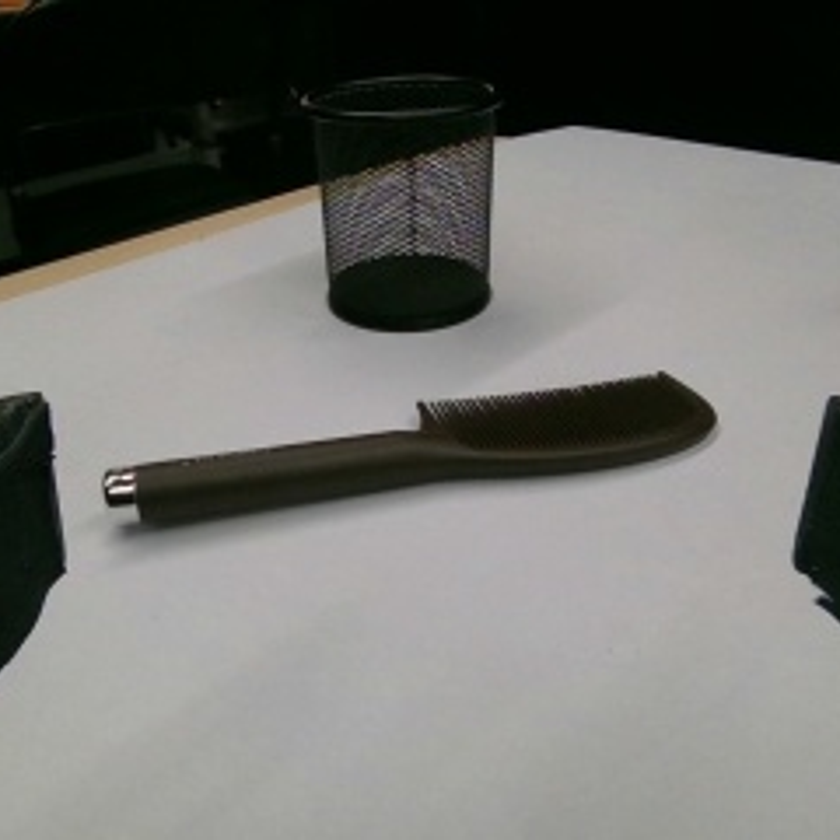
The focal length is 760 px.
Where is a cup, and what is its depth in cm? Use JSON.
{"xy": [404, 197], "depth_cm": 32.2}
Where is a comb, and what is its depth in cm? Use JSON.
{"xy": [421, 453], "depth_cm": 25.2}
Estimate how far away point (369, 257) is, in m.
0.34
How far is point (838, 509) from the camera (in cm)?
8.3
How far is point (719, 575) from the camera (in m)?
0.21
